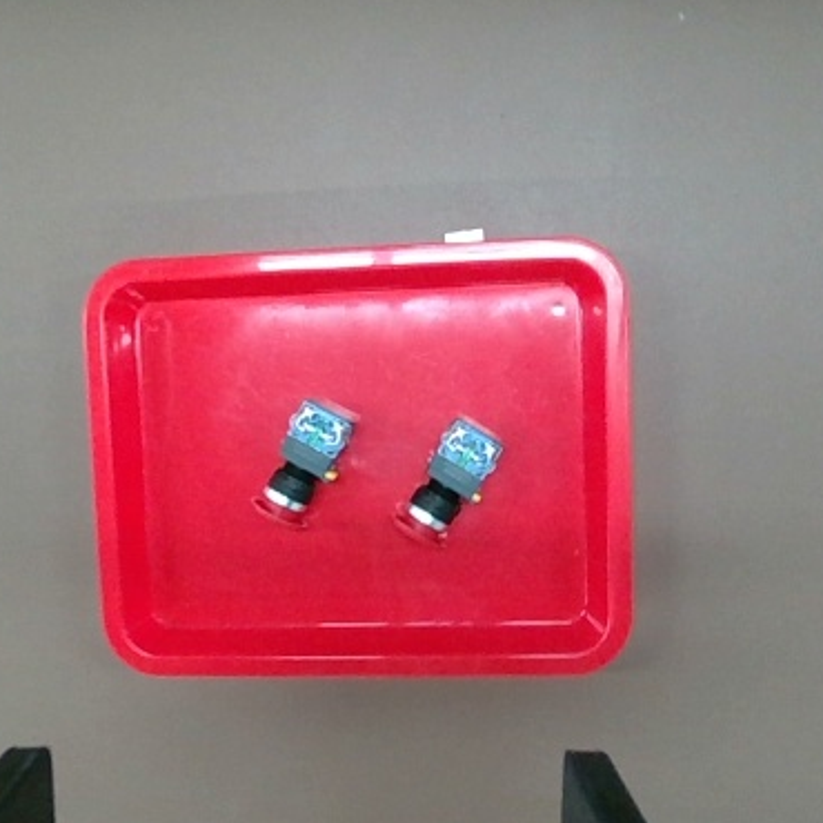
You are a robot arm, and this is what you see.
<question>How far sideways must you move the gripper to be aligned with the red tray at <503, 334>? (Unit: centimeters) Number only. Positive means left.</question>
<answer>-9.7</answer>
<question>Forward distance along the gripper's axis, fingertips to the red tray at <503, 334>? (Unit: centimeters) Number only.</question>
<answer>38.8</answer>
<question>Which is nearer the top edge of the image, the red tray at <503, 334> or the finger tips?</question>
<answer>the red tray at <503, 334></answer>
